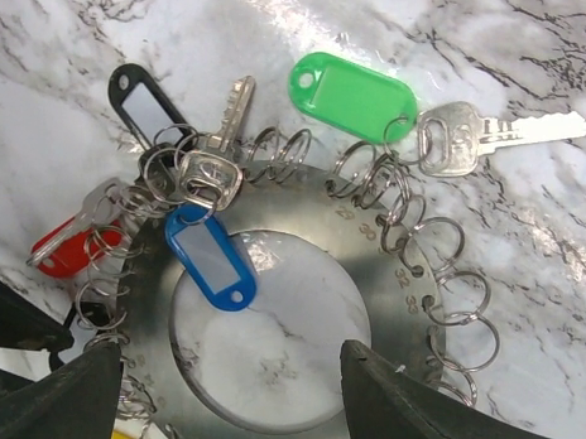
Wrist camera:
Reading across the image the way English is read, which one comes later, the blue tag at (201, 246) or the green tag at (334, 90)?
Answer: The green tag
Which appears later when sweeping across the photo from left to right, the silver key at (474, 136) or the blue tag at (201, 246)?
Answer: The silver key
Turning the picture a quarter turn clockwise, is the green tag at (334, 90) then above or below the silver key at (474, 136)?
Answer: Above
